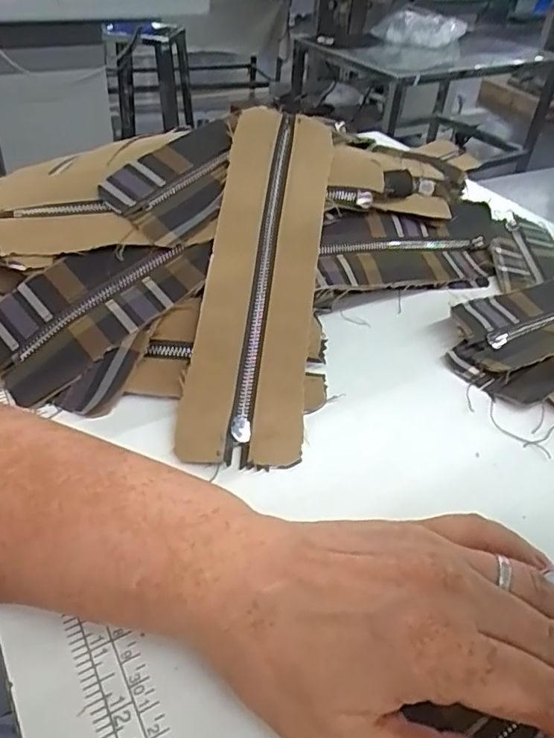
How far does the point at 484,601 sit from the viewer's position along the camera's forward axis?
19.6cm

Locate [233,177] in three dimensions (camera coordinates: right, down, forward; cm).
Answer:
(-2.9, -12.6, 37.2)

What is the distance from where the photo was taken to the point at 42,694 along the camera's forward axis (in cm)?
21.0

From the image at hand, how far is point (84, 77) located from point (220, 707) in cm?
172.5

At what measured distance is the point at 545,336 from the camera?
1.224ft

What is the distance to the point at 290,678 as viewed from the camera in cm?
18.6

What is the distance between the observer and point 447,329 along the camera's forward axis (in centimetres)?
39.0

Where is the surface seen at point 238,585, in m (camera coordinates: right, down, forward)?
(-0.013, 0.076, 0.199)

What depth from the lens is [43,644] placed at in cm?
22.1

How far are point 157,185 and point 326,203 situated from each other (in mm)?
111

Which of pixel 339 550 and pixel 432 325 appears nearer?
pixel 339 550

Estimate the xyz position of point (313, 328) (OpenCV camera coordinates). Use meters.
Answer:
(0.022, -0.024, 0.343)

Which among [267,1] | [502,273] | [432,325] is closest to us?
[432,325]

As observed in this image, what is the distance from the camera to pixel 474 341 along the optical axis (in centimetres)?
37.2

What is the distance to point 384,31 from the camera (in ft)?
5.519

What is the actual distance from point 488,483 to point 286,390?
0.119m

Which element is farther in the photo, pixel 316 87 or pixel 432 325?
pixel 316 87

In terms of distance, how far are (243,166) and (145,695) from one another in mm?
308

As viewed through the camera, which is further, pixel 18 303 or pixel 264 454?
pixel 18 303

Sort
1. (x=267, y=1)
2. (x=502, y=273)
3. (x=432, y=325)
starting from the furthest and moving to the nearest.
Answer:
(x=267, y=1) > (x=502, y=273) > (x=432, y=325)

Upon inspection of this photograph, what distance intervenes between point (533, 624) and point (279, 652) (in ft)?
0.294

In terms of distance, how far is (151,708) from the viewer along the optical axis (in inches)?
8.24

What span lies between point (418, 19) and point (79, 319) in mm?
1758
